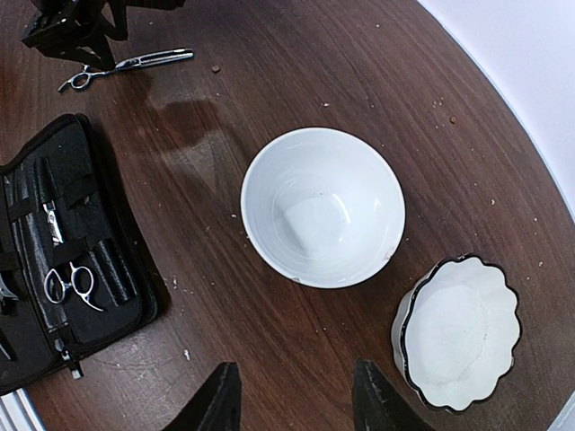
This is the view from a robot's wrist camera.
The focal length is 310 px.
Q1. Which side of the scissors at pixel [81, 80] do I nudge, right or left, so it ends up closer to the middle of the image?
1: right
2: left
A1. 2

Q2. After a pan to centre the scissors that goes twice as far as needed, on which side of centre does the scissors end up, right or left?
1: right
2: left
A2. 1

